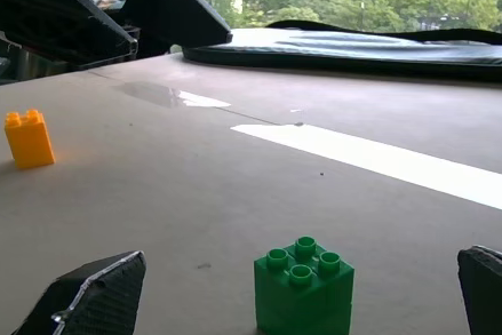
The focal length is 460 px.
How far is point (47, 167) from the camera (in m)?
0.391
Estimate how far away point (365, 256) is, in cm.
25.5
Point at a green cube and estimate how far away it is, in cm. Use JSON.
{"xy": [303, 297], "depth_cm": 18.0}
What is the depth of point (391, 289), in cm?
22.8
